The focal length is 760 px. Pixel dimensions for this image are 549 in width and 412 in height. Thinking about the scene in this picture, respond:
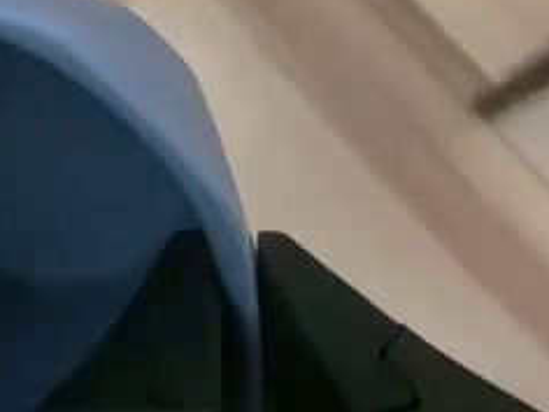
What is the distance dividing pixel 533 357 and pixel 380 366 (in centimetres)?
28.7

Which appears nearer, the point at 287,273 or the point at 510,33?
the point at 287,273

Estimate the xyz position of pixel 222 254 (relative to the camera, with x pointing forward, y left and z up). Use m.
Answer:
(0.091, 0.007, -0.006)

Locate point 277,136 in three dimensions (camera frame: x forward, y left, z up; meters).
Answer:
(0.346, -0.001, 0.032)

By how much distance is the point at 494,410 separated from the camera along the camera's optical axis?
0.07 metres

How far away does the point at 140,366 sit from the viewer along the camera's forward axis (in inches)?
2.65

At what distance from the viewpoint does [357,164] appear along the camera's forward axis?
1.126 ft

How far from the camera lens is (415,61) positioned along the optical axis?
1.125 feet

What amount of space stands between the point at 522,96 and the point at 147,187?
22.9cm

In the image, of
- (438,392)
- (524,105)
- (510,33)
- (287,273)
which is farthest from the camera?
(524,105)

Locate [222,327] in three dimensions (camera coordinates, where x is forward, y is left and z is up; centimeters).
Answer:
(8.5, 0.6, -1.3)

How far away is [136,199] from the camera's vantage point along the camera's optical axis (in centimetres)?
15.8

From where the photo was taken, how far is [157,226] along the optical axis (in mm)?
159

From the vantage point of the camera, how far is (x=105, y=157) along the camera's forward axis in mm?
155

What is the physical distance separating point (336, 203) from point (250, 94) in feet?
0.21

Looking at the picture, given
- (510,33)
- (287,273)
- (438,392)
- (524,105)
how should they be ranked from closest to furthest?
(438,392) < (287,273) < (510,33) < (524,105)

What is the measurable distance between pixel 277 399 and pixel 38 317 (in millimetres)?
79

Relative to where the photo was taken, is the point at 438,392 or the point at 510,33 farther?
the point at 510,33

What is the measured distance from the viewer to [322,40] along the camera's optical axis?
34.6 centimetres

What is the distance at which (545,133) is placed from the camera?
33.8 centimetres

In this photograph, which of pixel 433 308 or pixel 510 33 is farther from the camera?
pixel 433 308

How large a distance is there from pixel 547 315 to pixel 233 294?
27.4cm
